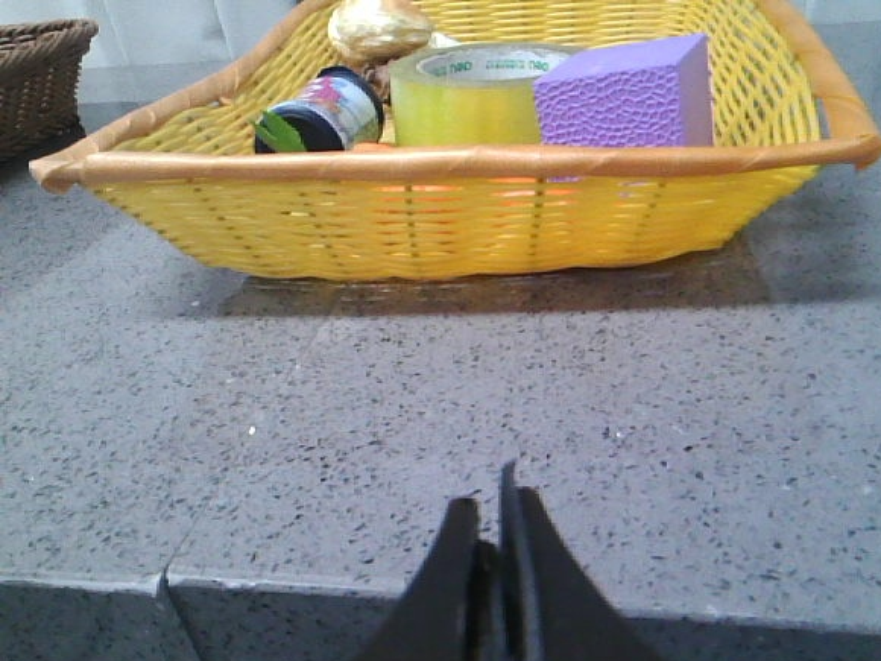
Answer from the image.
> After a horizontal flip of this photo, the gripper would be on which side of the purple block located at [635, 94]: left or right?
right
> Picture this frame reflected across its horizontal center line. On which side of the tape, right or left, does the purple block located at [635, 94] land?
right
